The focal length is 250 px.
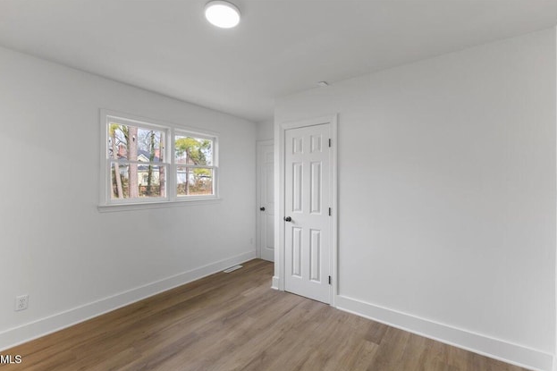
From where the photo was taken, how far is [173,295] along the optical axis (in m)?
3.25

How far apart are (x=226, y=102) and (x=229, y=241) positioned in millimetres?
2308

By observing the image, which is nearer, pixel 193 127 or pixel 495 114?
pixel 495 114

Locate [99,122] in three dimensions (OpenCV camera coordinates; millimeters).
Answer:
(-2004, -702, 2781)

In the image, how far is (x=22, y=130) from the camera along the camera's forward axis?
229 cm

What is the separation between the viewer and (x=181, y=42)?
2120 millimetres

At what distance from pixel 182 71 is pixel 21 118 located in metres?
1.52

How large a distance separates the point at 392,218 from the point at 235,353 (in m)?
1.96

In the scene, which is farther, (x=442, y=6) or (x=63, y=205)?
(x=63, y=205)

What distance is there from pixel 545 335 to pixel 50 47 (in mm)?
4744

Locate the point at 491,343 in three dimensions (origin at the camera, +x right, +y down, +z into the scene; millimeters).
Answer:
(1780, 1324, 2096)

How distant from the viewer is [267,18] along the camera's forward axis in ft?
5.92

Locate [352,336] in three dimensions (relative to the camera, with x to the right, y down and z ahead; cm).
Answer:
(71, 144, 238)

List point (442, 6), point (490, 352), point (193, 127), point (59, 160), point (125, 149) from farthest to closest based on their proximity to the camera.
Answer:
1. point (193, 127)
2. point (125, 149)
3. point (59, 160)
4. point (490, 352)
5. point (442, 6)

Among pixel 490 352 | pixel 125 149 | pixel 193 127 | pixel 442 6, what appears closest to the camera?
pixel 442 6

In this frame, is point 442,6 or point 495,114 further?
point 495,114

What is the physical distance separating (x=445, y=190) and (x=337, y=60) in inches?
63.1

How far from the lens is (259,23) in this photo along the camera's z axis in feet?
6.12

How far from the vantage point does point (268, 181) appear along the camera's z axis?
4745 mm

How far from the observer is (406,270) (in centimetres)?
251

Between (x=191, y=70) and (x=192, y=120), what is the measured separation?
1.21 metres

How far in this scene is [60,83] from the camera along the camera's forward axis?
2.50 m

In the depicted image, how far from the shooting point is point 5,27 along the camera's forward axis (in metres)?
1.91
